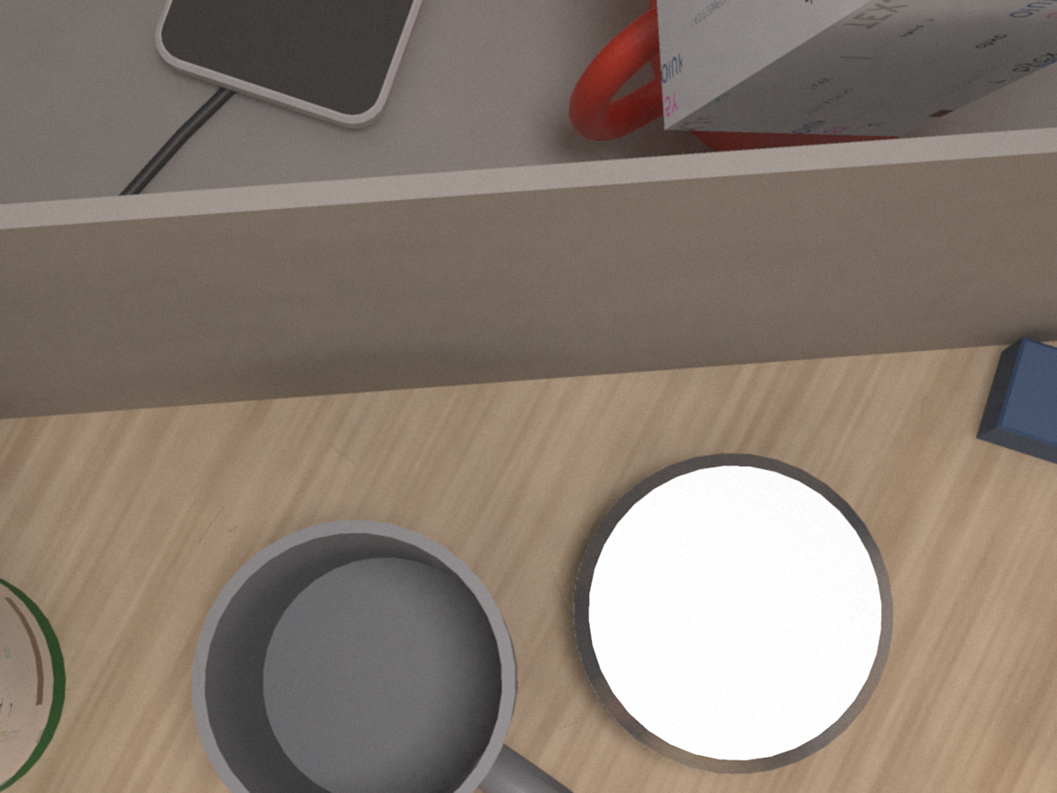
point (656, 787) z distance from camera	54 centimeters
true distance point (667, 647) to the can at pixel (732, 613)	2 centimeters
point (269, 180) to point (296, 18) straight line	5 centimeters
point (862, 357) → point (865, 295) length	10 centimeters
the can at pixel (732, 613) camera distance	51 centimeters
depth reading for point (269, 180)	56 centimeters
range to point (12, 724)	49 centimeters
